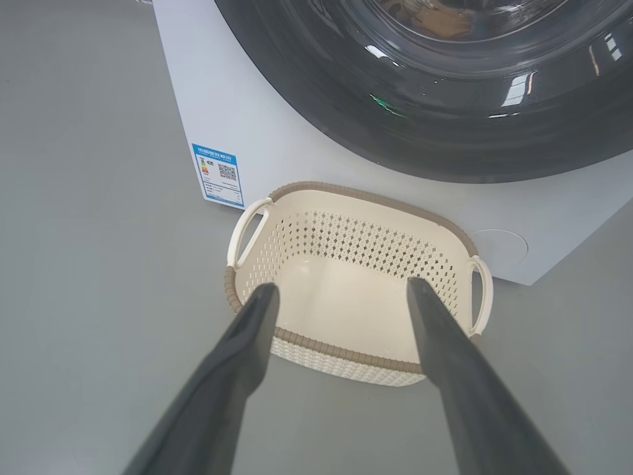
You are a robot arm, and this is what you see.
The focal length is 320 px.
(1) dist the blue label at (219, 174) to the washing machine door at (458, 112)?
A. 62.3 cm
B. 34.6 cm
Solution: B.
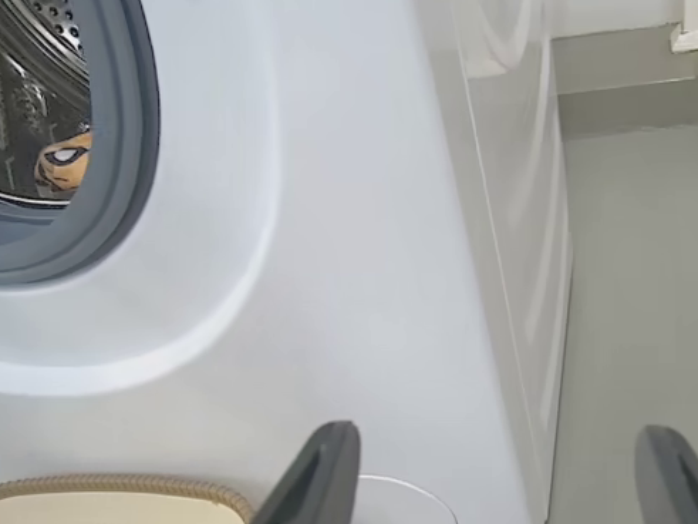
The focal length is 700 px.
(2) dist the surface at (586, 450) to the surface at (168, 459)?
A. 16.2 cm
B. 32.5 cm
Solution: B.
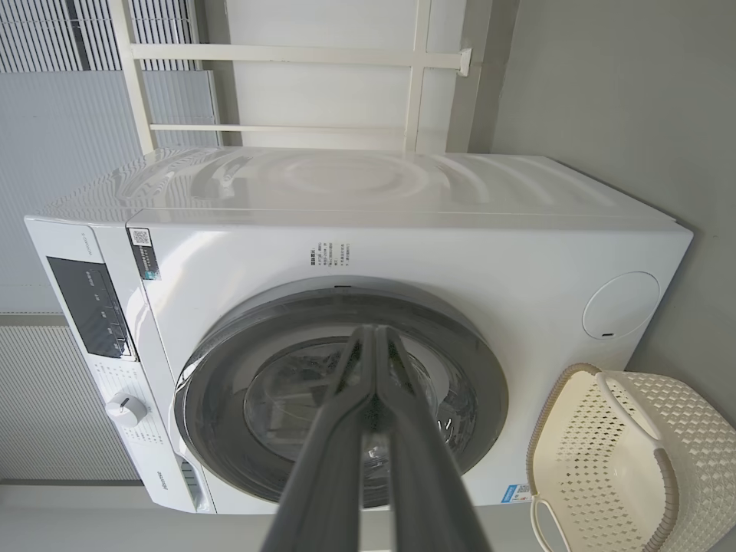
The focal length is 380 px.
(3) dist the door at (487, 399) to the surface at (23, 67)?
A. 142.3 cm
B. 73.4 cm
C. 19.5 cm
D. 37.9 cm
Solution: A.
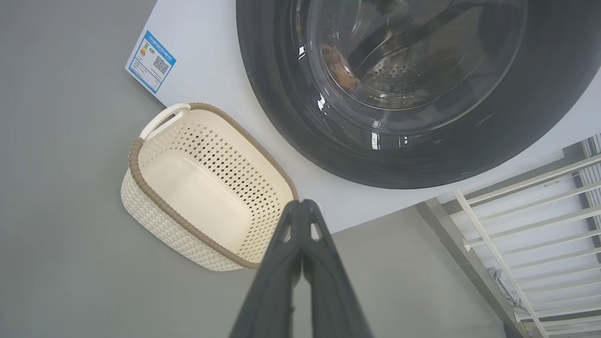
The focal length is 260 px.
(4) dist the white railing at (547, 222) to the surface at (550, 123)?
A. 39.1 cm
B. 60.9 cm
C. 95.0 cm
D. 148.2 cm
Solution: D.
